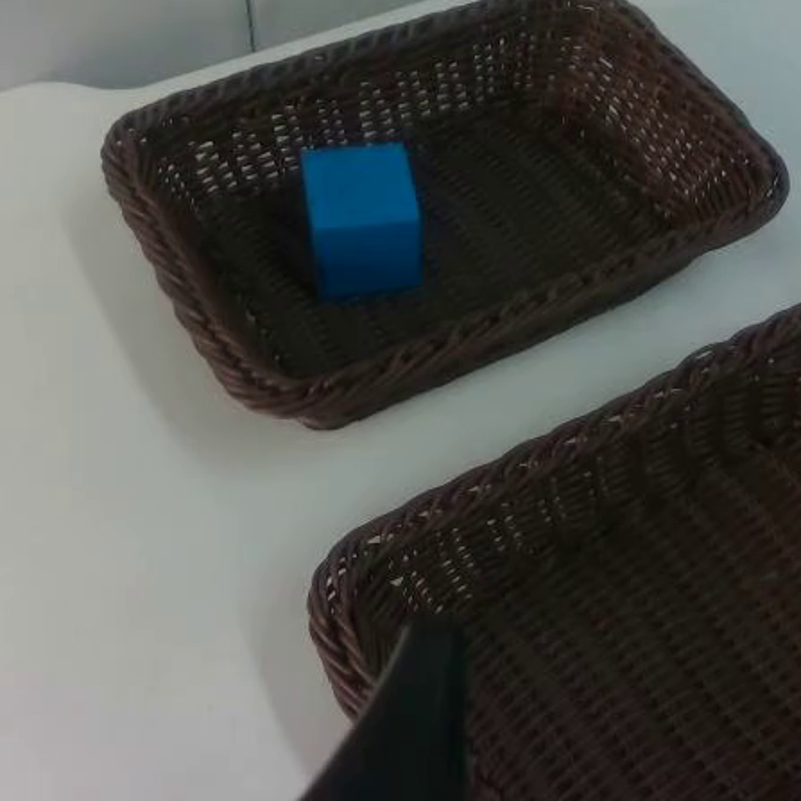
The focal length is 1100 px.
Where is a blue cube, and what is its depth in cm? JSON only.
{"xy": [362, 217], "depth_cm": 49.5}
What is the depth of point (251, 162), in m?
0.56
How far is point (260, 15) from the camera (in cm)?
67.2
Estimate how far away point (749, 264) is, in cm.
59.1
